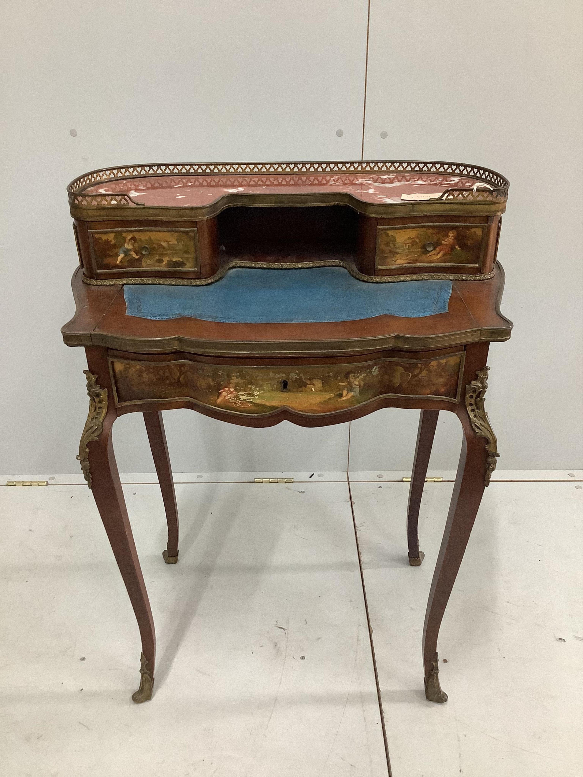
1. Longest side of the pink marble slab — how long?
0.65 m
2. The length of the blue leather writing surface is what?
0.46 m
3. what depth is the pink marble slab at
1.39 m
